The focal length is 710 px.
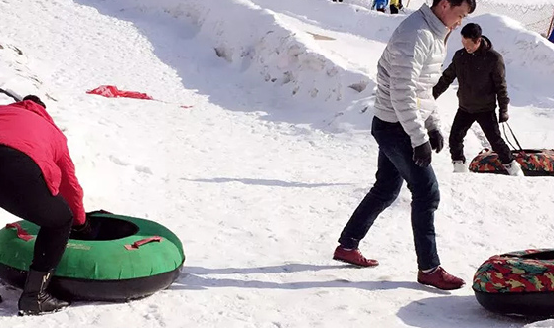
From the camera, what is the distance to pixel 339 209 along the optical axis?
6.40 m

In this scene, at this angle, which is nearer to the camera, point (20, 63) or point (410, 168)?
point (410, 168)

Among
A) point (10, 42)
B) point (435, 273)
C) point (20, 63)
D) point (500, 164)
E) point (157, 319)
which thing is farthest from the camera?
point (10, 42)

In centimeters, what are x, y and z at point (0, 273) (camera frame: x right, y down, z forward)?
(-152, 61, 403)

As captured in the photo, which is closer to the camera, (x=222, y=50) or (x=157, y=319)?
(x=157, y=319)

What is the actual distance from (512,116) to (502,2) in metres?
14.6

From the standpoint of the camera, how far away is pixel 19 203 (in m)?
3.44

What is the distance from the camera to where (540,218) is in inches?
244

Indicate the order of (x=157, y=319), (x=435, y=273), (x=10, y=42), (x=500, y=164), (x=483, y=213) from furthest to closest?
(x=10, y=42), (x=500, y=164), (x=483, y=213), (x=435, y=273), (x=157, y=319)

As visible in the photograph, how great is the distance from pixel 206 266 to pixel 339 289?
37.5 inches

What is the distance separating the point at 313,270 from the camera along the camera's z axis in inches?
193

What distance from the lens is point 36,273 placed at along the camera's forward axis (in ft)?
12.2

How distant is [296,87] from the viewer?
11287mm

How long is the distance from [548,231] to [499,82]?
5.52ft

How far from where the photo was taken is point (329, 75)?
1074 cm

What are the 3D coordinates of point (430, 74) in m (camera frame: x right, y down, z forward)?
(0.94, -0.55, 4.34)

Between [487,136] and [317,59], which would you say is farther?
[317,59]

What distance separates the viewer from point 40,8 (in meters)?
17.6

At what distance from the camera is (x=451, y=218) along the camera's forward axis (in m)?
6.12

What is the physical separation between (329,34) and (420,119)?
41.7 feet

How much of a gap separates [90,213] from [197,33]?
10.7 metres

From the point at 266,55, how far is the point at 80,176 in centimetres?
670

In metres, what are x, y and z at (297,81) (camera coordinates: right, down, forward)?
(0.33, -1.32, 11.37)
